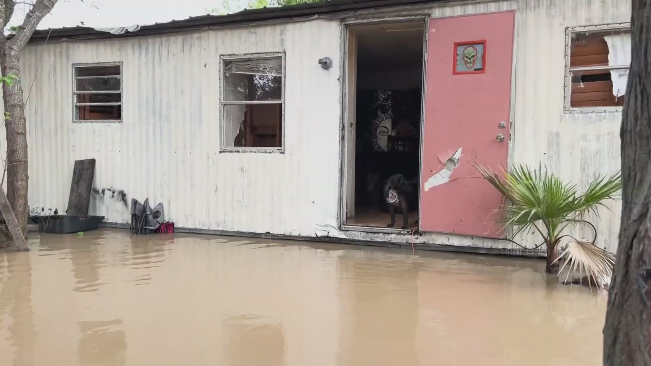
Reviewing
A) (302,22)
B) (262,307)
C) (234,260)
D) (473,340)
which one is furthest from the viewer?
(302,22)

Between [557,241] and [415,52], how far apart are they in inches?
199

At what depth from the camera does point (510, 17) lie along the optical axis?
19.0 ft

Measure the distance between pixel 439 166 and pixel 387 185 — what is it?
0.92 meters

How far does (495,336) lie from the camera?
3.41 m

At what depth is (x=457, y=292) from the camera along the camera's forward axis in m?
4.45

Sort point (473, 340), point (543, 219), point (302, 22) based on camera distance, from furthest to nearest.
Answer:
point (302, 22) → point (543, 219) → point (473, 340)

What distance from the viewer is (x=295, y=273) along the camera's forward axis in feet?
16.9

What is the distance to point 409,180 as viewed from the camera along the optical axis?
27.9ft

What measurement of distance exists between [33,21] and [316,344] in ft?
19.2

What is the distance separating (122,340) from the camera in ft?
10.9

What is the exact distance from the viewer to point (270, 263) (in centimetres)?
564

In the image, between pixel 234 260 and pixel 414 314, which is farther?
pixel 234 260

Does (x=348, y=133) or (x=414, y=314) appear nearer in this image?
(x=414, y=314)

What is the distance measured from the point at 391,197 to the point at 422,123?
3.44 feet

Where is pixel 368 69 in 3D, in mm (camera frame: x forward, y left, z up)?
(10984, -900, 2391)

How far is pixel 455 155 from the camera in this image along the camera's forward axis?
19.9 ft

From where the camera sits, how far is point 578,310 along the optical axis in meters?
3.94

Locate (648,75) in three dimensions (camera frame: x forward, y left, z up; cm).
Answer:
(143, -89, 30)

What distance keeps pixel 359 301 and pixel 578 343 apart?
1616mm

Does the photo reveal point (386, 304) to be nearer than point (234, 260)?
Yes

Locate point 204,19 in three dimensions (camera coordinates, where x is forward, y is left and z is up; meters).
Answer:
(7.19, 1.67, 2.26)

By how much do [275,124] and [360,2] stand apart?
2038 millimetres
